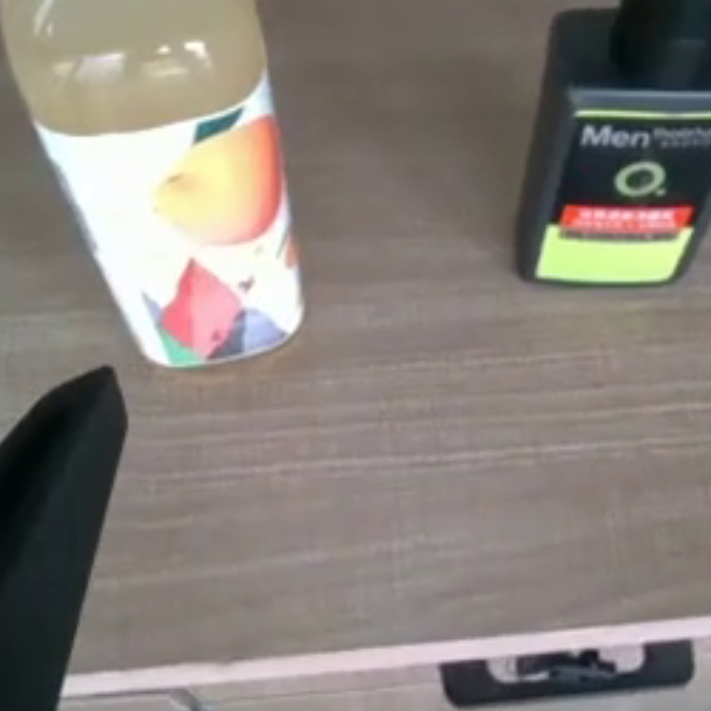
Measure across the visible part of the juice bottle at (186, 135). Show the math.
Actual size ≈ 6.2 cm
Opposite edges: (49, 159), (276, 120)
Size in pixels = √((276 − 49)² + (159 − 120)²) = 230 px
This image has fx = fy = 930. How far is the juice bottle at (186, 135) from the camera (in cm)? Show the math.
Distance = focal length × actual size / size in pixels = 930 × 6.2 / 230 = 25.1 cm
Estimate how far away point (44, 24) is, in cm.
21.9
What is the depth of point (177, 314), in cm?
30.5
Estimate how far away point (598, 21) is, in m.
0.281
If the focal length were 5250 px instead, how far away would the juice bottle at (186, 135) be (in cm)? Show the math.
Distance = focal length × actual size / size in pixels = 5250 × 6.2 / 230 = 141.5 cm
